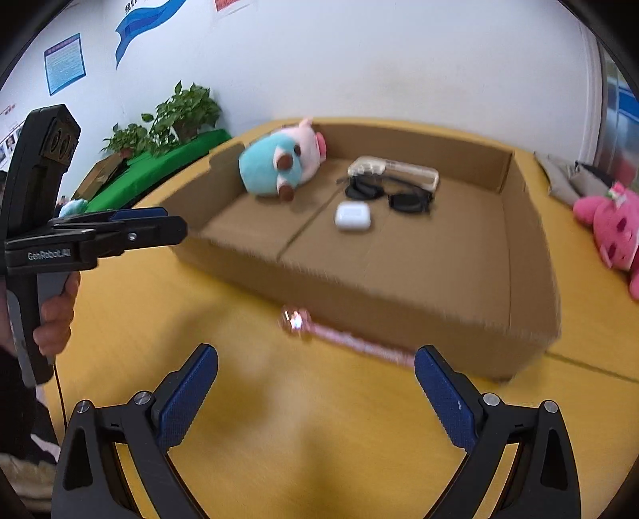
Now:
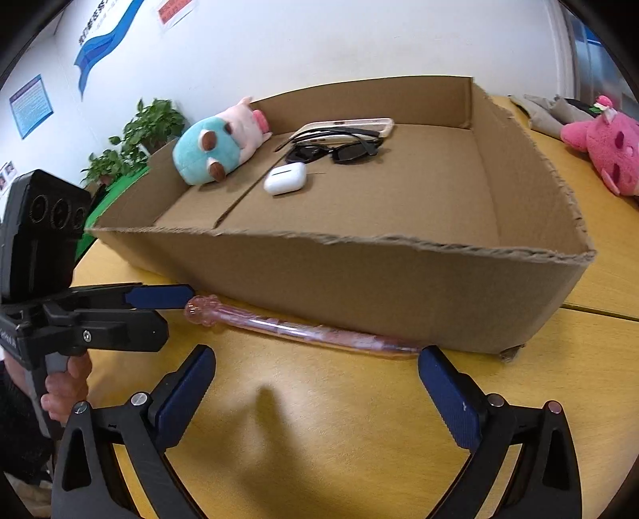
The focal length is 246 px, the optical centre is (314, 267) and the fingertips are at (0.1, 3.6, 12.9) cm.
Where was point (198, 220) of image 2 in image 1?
[263, 235]
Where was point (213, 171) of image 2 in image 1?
[284, 193]
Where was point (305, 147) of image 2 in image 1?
[363, 184]
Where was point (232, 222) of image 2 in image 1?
[303, 250]
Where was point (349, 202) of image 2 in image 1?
[405, 251]
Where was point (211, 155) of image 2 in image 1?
[282, 174]
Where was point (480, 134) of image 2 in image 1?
[507, 205]
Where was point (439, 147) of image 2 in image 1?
[475, 210]
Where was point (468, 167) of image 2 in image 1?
[495, 234]
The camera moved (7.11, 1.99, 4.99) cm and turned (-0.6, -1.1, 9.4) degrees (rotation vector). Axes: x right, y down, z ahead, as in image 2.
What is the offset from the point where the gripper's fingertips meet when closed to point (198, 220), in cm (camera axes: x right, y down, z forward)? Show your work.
Same point in image 1: (263, 235)
Lens distortion: too large to triangulate
Estimated depth: about 26.6 cm
Right of the camera: about -13.8 cm
Down from the camera: about -5.7 cm
From the fingertips = (right, down, depth) - fingertips = (-13.8, -5.7, 26.6) - (0.1, 3.6, 12.9) = (-13.9, -9.3, 13.7) cm
Would closing now pinch that exact spot? no
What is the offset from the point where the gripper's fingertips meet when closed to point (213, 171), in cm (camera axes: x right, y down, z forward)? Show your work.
Same point in image 1: (284, 193)
Lens distortion: too large to triangulate
Estimated depth: about 28.1 cm
Right of the camera: about -13.0 cm
Down from the camera: about -12.4 cm
From the fingertips = (right, down, depth) - fingertips = (-13.0, -12.4, 28.1) - (0.1, 3.6, 12.9) = (-13.1, -16.0, 15.2) cm
Would closing now pinch that exact spot? no
